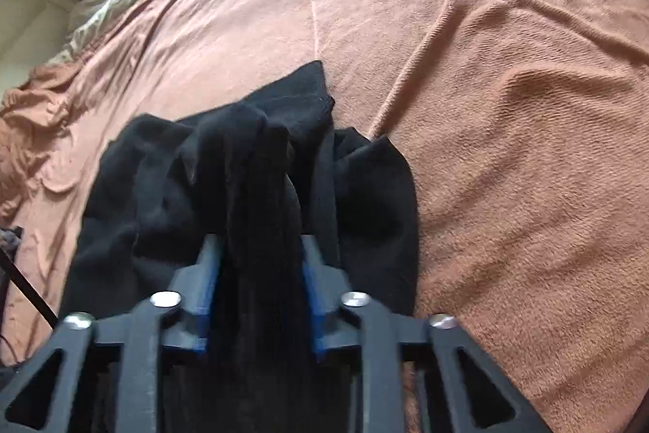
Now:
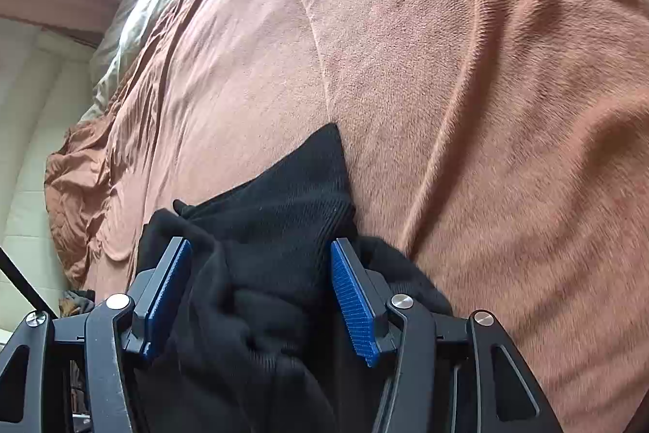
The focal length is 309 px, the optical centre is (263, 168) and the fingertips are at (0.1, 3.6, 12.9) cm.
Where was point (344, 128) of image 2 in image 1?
[327, 65]
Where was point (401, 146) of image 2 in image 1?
[372, 78]
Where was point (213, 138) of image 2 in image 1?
[196, 76]
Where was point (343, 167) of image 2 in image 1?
[323, 89]
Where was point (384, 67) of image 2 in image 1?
[367, 32]
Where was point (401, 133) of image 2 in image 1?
[373, 71]
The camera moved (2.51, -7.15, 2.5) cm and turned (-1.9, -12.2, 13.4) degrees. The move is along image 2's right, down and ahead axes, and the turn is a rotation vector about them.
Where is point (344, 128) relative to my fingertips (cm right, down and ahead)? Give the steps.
Match in image 1: (327, 65)
Lens distortion: small
Corrected for the turn = (327, 65) rotated by (1.9, 12.2, -13.4) degrees = (371, 26)
Parallax in y = 26 - 128 = -102 px
Pixels from centre = 26 - 168 = -142 px
Depth = (focal length * move down - pixels from centre * move ahead) / parallax = (309 * (-7.15) - (-142) * 2.5) / (-102) = (-2209.35 - (-355)) / (-102) = -1854.35 / (-102) = 18.2 cm
Right of the camera ~ 4.9 cm
Down from the camera ~ -2.5 cm
From the fingertips = (right, down, depth) - fingertips = (4.9, -2.5, 18.2) - (0.1, 3.6, 12.9) = (4.8, -6.1, 5.3) cm
Between the fingers? no
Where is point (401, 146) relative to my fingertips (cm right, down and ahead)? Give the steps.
Match in image 1: (372, 78)
Lens distortion: too large to triangulate
Depth ~ 13.7 cm
Right of the camera ~ 6.6 cm
Down from the camera ~ -1.1 cm
From the fingertips = (right, down, depth) - fingertips = (6.6, -1.1, 13.7) - (0.1, 3.6, 12.9) = (6.5, -4.7, 0.8) cm
Between the fingers? no
